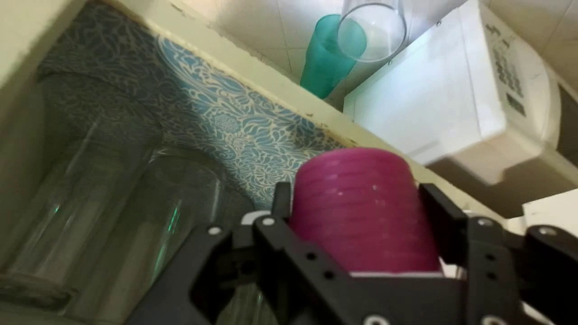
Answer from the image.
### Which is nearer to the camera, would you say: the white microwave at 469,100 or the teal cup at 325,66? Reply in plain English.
Measured from the camera, the closer of the white microwave at 469,100 and the teal cup at 325,66 is the white microwave.

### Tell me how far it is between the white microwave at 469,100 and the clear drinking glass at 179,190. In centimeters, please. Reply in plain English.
A string stretched from the white microwave at 469,100 to the clear drinking glass at 179,190 would measure 34.8 centimeters.

